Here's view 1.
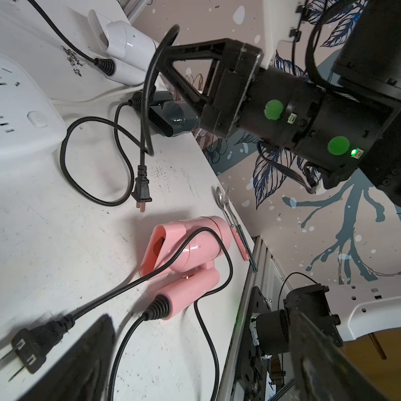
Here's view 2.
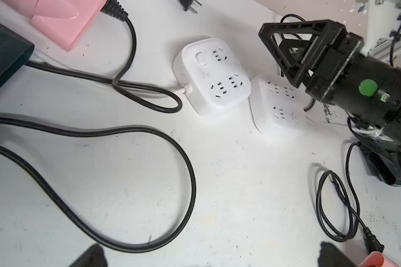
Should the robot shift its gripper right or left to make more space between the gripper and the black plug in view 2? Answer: left
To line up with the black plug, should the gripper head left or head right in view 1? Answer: left
